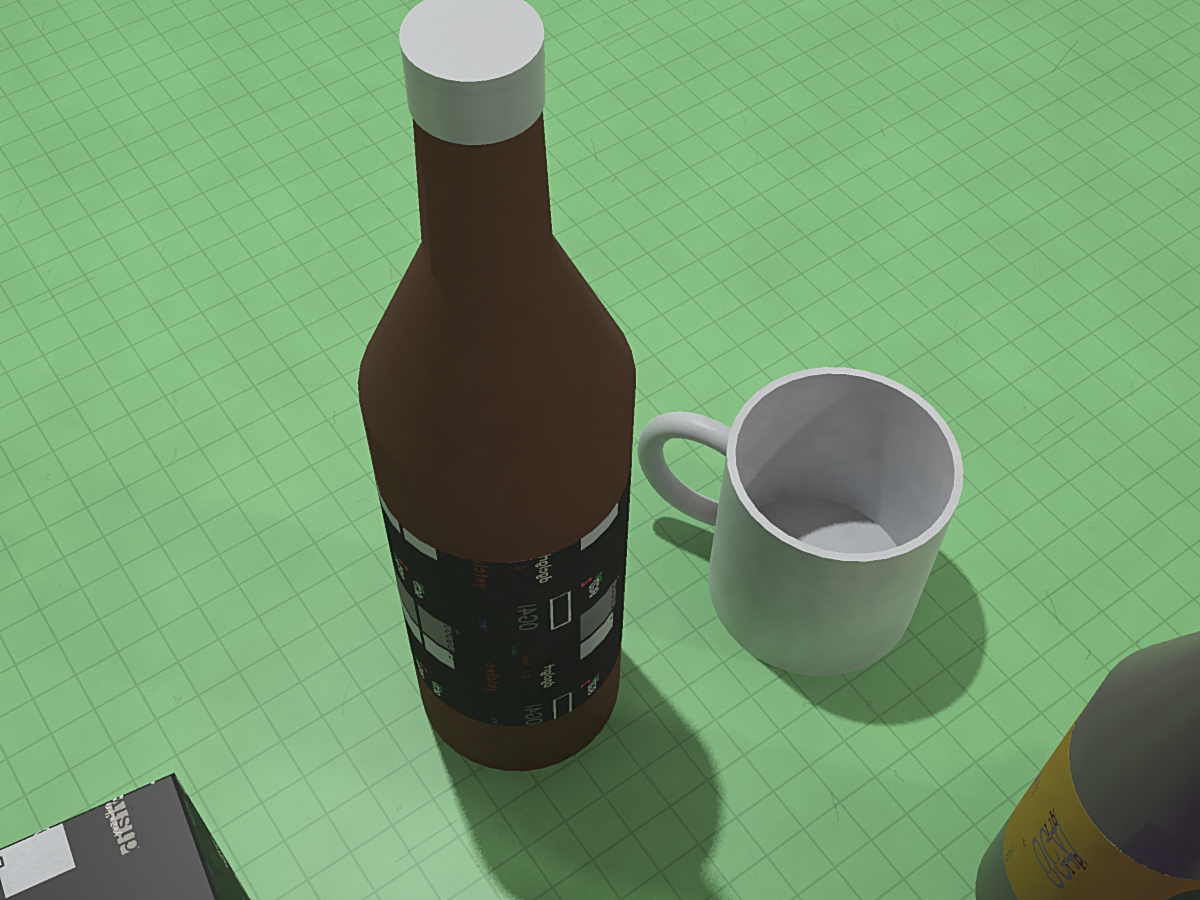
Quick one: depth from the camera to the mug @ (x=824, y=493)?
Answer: 58.0 cm
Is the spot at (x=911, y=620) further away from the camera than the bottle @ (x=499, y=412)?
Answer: yes
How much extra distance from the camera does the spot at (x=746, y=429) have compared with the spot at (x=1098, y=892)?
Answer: 10.6 cm
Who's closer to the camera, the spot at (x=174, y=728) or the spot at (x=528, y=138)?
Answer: the spot at (x=528, y=138)
